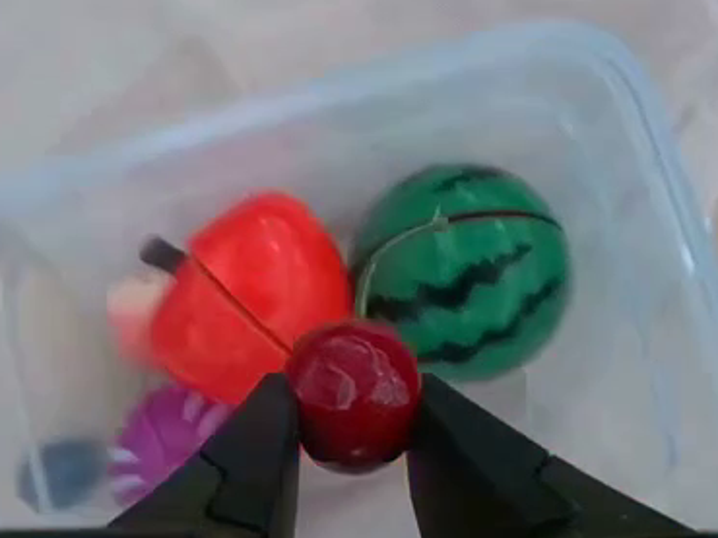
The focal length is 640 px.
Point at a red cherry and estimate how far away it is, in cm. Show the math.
Position in the image: (354, 373)
Edges: (341, 325), (373, 467)
Size in pixels = √((373 - 341)² + (467 - 325)²) = 146 px
Physical size ≈ 2.2 cm
Distance from the camera = focal length · physical size / size in pixels = 640 · 2.2 / 146 = 9.6 cm
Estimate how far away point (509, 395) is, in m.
0.211
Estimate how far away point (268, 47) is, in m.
0.226
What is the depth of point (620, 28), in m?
0.196
